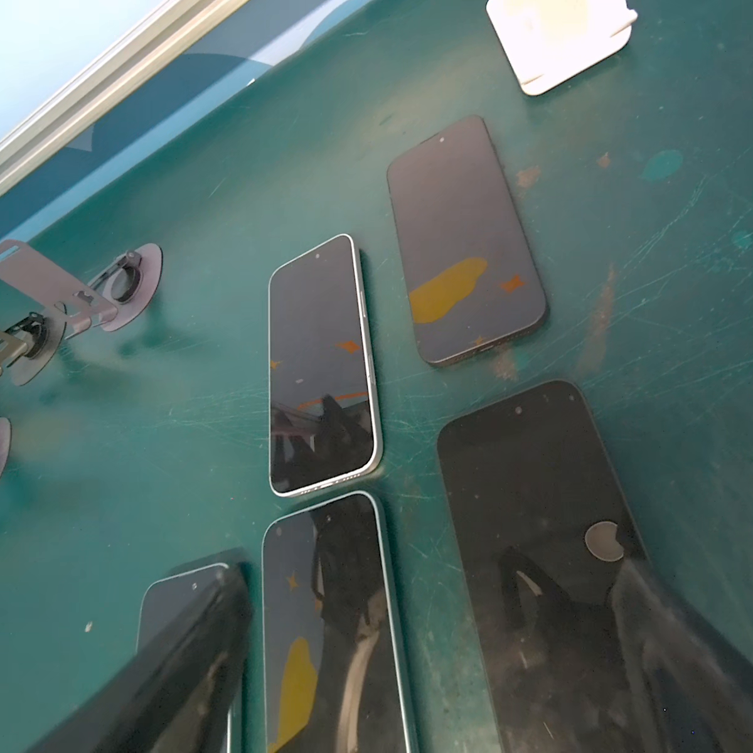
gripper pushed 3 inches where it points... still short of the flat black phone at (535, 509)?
No
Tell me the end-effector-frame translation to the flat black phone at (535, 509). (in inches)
1.9 inches to the right; 1.8 inches down; 2.5 inches forward
